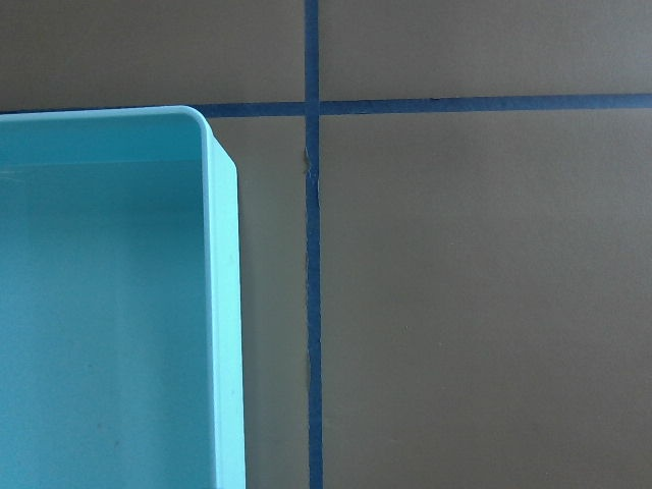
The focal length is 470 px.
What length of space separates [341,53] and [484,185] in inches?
5.58

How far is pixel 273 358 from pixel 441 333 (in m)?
0.125

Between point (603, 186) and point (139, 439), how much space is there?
389mm

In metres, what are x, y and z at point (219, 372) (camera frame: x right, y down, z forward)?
(-0.060, 0.072, 0.262)

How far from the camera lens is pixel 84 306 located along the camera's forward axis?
353 mm

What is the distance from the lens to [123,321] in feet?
1.155

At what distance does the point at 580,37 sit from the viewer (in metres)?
0.337

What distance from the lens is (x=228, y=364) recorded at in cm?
29.1

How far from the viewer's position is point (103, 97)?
1.151 feet

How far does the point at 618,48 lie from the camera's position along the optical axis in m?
0.336

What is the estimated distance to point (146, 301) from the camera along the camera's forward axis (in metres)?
0.351

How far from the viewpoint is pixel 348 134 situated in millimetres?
345

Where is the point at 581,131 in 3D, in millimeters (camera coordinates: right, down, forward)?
(183, -80, 339)

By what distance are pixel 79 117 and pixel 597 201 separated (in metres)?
0.339

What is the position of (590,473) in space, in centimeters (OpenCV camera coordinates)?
(19.2, 16.8, 34.3)

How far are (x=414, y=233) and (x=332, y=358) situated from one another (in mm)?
110

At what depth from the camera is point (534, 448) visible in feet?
1.129

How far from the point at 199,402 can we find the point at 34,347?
0.434ft
